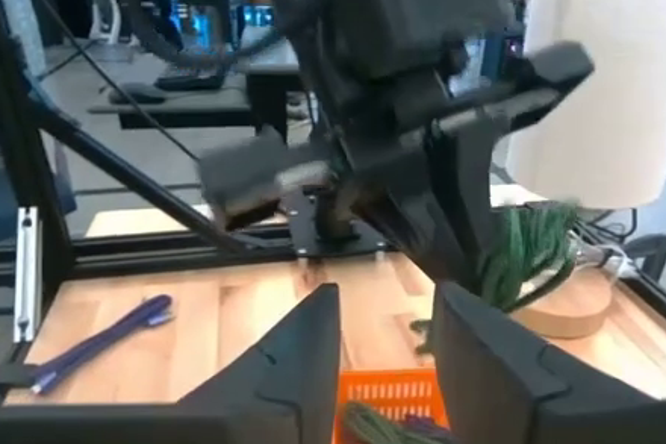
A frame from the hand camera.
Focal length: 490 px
Lateral shift needed to align the end effector with the orange basket at 401,391?
(1) 4.1 centimetres left (2) 4.1 centimetres right
Answer:
2
How far is the orange basket at 401,391 beyond where the jaws currently end, along the gripper axis?
(1) 48.2 centimetres (2) 91.0 centimetres (3) 13.5 centimetres (4) 25.5 centimetres
Answer:
4
